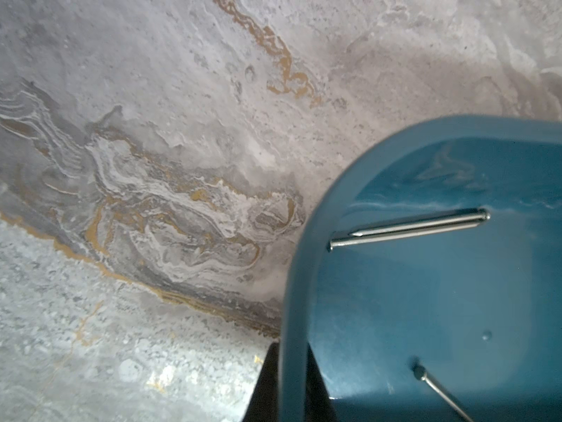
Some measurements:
* **the spot at pixel (268, 394)/the spot at pixel (28, 41) farther from lens:** the spot at pixel (28, 41)
* **the box at (432, 292) observed depth:** 12 cm
* **estimated 3D distance, the spot at pixel (461, 403) to the box at (432, 292):** 6 cm
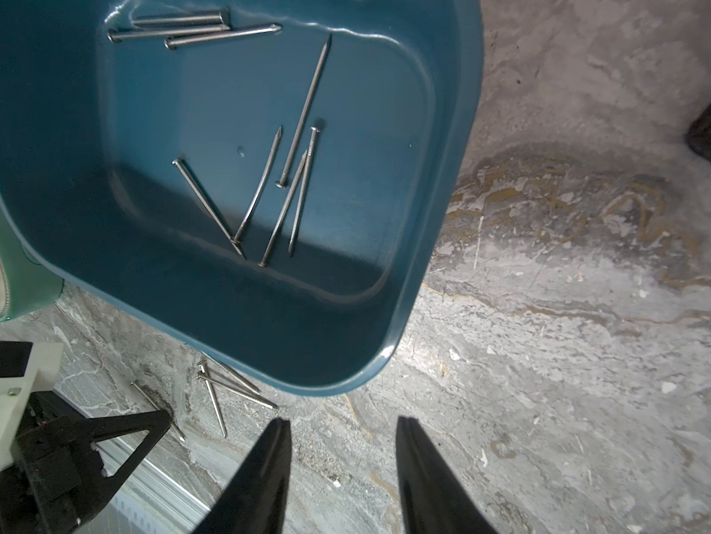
* **the desktop at (583, 370)/the spot at pixel (460, 436) farther from lens:** the spot at pixel (460, 436)
* **the spot at pixel (536, 379) observed depth:** 17 cm
* **estimated 3D distance, the desktop at (583, 370) to the spot at pixel (432, 341):** 8 cm
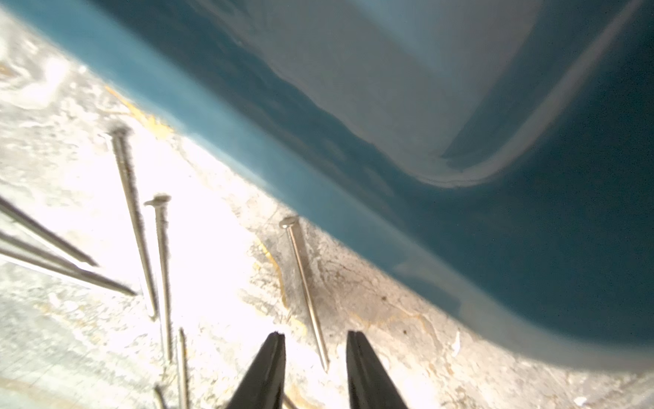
* **the counter at (400, 330) observed depth:** 12 cm
* **estimated 3D distance, the counter at (400, 330) to the spot at pixel (308, 381):** 5 cm
